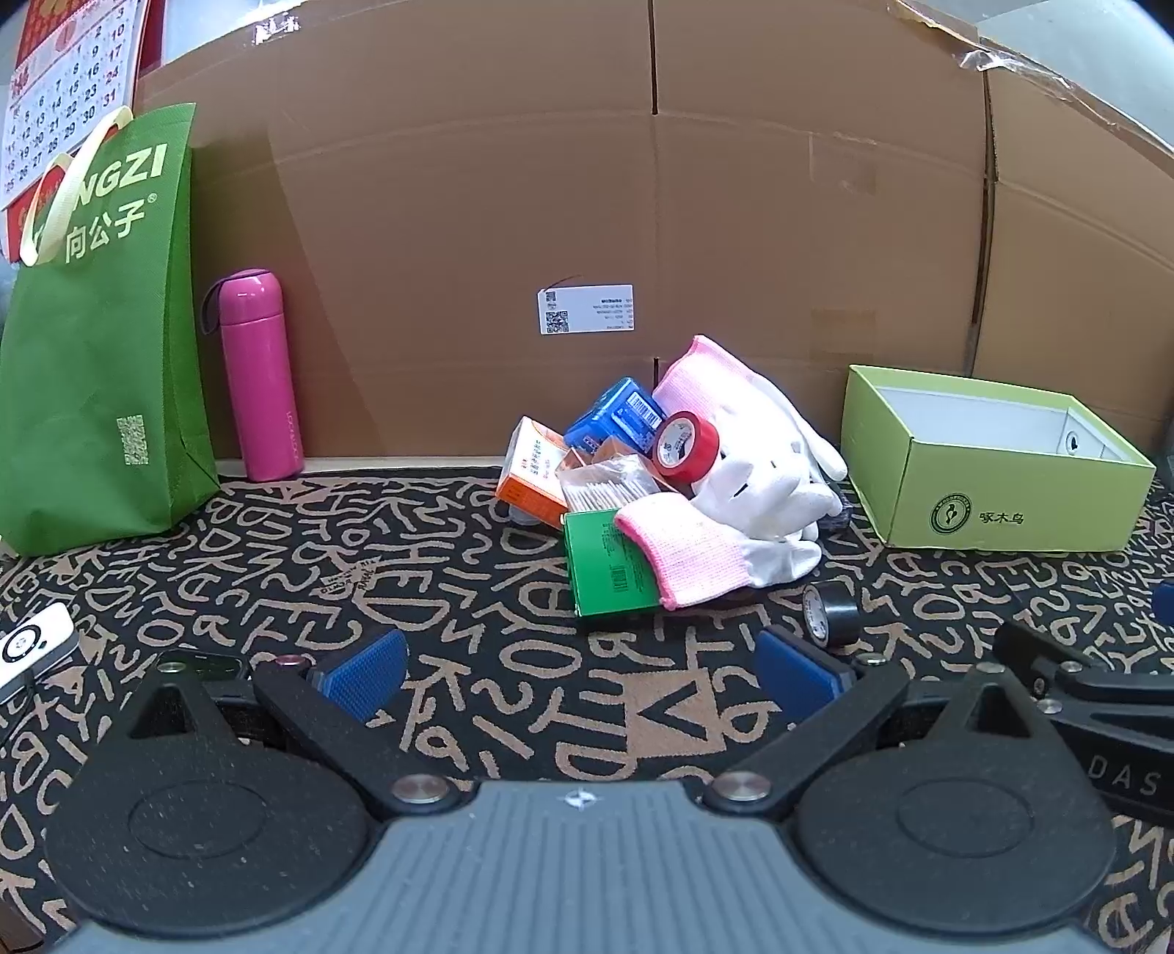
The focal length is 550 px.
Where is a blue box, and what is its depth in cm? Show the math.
Location: (613, 414)
Edge pixels: (593, 404), (644, 455)
Size in pixels = √((644 − 593)² + (455 − 404)²) = 72 px
True size ≈ 5.4 cm
Distance = focal length × true size / size in pixels = 550 × 5.4 / 72 = 41.2 cm
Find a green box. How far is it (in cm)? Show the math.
Location: (608, 561)
Edge pixels: (601, 511), (618, 613)
Size in pixels = √((618 − 601)² + (613 − 511)²) = 103 px
True size ≈ 6.0 cm
Distance = focal length × true size / size in pixels = 550 × 6.0 / 103 = 32.0 cm
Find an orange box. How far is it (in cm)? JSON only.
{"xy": [531, 470], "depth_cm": 39.0}
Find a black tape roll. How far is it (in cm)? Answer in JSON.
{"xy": [829, 613], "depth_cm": 26.7}
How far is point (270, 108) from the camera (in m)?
0.351
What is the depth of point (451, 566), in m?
0.357
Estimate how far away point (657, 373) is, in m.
0.479
